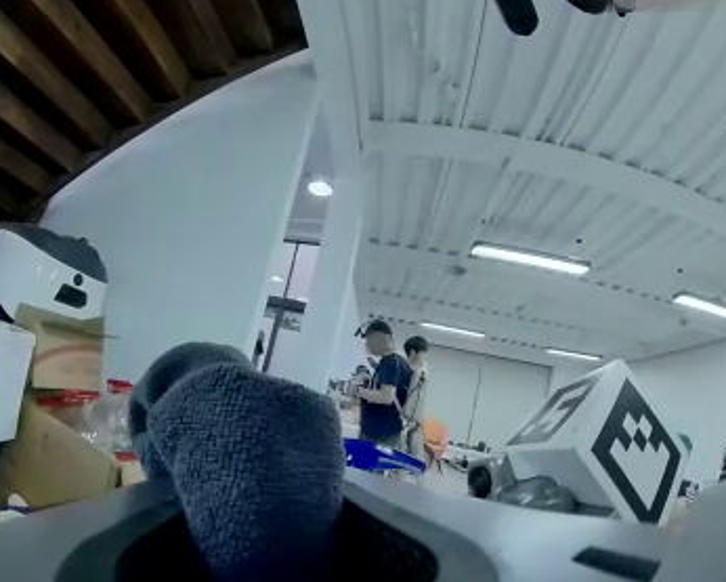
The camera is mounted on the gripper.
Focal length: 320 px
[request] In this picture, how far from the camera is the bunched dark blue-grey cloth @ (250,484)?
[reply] approx. 5.6 cm
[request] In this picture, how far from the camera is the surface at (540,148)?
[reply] approx. 210.4 cm
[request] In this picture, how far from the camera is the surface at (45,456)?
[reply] approx. 49.7 cm
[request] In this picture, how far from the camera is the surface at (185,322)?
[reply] approx. 115.1 cm
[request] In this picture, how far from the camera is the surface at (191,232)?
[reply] approx. 128.6 cm
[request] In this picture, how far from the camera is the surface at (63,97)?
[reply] approx. 99.3 cm
